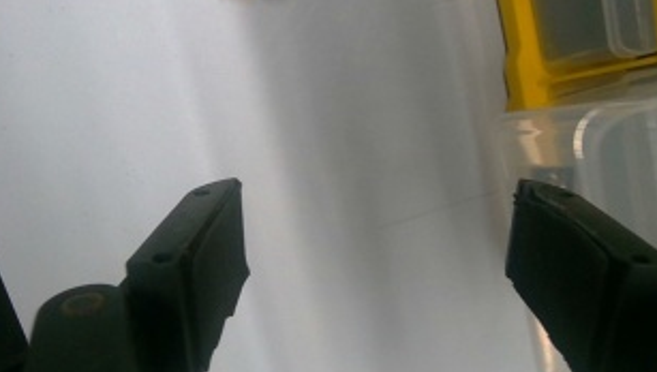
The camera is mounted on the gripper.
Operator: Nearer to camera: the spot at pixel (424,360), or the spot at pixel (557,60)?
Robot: the spot at pixel (557,60)
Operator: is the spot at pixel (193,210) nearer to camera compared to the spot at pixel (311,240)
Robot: yes
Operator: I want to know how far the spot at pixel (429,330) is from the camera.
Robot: about 297 mm
